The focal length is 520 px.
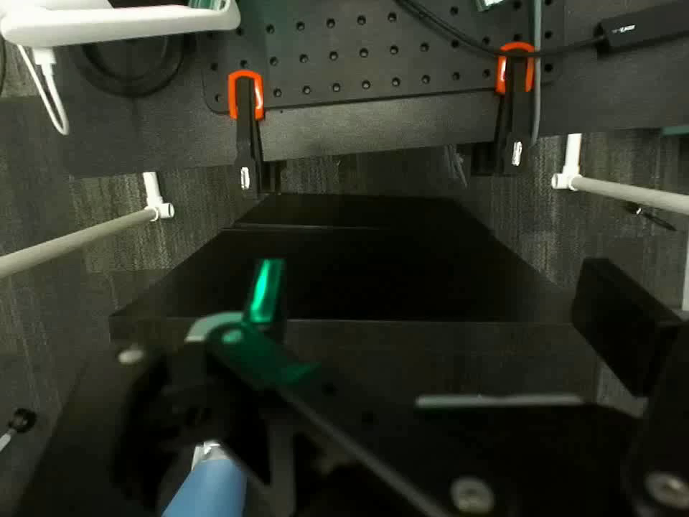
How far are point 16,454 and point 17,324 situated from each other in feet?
1.428

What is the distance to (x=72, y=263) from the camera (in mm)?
1513

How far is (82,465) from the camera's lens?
0.269ft

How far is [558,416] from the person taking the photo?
92mm

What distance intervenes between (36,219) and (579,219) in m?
1.502

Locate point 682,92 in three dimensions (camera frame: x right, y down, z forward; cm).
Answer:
(32.9, -16.2, 50.6)

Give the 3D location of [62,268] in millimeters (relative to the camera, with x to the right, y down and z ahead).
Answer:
(-811, 28, 1518)

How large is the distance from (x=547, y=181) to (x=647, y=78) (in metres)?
0.903

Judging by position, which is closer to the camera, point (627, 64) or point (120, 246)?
point (627, 64)

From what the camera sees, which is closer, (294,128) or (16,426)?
(294,128)

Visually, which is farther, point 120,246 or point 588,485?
point 120,246

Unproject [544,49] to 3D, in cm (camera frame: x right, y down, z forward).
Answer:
(18.8, -19.7, 49.0)

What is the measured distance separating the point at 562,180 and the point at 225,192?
898 mm

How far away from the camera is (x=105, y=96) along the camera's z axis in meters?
0.542

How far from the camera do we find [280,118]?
53.6cm

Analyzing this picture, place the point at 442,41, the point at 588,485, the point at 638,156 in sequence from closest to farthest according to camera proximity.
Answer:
1. the point at 588,485
2. the point at 442,41
3. the point at 638,156

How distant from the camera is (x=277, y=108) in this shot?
53.0 cm

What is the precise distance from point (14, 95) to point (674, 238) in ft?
5.924

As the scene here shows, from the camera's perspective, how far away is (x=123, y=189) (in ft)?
4.784

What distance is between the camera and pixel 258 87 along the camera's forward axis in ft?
1.684

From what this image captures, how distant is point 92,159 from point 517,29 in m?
0.450

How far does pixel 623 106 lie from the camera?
51.5 cm

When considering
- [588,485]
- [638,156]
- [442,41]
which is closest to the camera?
[588,485]
